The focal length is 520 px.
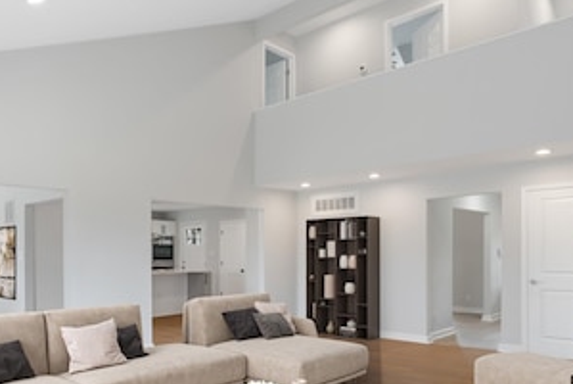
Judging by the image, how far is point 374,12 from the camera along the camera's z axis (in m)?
8.39

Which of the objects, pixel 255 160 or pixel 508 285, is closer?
pixel 508 285

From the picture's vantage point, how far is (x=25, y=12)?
4.08 metres

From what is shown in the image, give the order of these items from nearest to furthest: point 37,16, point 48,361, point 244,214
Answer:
point 48,361
point 37,16
point 244,214

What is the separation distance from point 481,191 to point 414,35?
2647 millimetres

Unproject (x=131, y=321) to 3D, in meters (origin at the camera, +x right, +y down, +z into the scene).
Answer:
(-1.33, 1.11, 4.22)

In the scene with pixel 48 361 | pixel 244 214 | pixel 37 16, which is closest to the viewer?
pixel 48 361

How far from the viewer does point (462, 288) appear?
1044 cm

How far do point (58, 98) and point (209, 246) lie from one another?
17.1 feet

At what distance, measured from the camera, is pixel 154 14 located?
5.47 meters

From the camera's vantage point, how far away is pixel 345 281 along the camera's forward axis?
8297 mm

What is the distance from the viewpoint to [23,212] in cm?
745

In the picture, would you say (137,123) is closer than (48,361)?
No

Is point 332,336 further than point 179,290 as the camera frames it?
No

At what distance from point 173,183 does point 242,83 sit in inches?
85.3

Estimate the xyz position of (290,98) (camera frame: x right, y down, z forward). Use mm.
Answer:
(10, -1435, 8668)

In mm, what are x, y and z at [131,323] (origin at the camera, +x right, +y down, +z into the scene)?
(-1321, 1117, 4187)

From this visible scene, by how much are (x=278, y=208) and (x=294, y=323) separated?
11.5 ft

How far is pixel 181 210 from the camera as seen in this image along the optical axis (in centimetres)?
1083

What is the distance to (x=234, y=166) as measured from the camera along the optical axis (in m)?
7.94

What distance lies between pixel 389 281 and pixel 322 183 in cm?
179

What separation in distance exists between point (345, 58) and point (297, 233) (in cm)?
289

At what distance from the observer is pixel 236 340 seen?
4.83m
